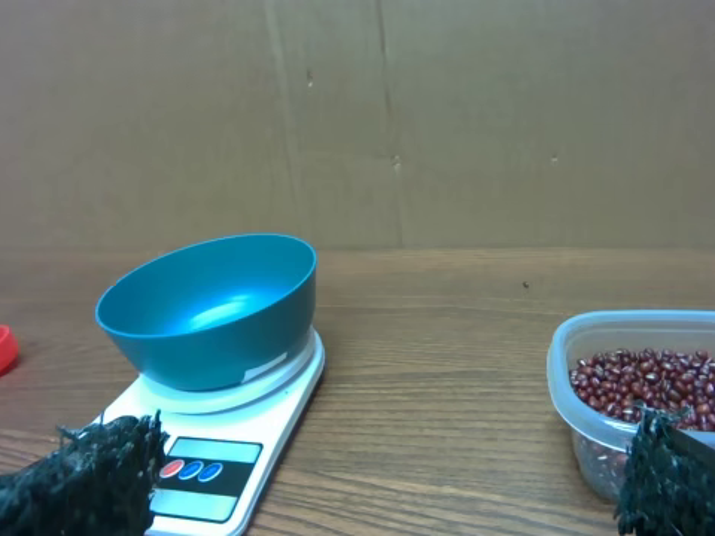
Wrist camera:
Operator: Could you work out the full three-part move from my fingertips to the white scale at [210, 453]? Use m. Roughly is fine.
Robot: Left: 0.13 metres; down: 0.18 metres; forward: 0.17 metres
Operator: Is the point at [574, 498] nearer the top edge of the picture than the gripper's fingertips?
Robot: No
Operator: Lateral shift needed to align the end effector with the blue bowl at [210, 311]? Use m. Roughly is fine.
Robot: Left: 0.17 metres
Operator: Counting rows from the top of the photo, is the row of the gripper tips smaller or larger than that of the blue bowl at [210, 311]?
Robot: Larger
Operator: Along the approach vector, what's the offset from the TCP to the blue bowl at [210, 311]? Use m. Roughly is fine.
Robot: 0.31 metres
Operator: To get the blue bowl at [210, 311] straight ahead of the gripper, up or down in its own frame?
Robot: Down
